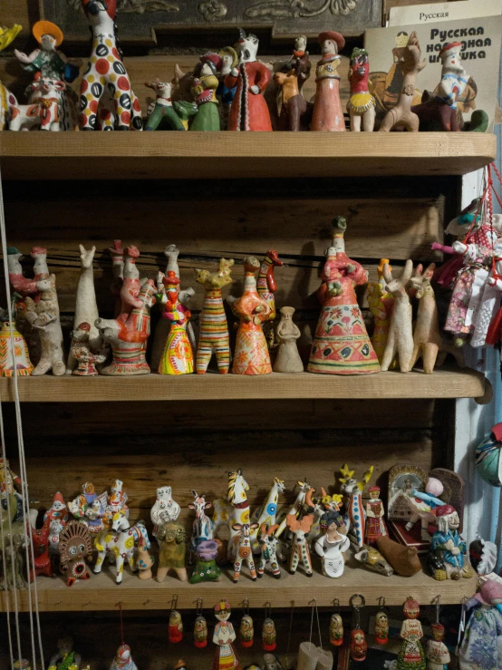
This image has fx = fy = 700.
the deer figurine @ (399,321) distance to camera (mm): 891
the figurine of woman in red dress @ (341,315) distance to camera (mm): 890
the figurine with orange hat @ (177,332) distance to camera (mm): 894
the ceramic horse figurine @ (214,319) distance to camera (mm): 896
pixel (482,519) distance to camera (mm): 987
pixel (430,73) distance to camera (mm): 937
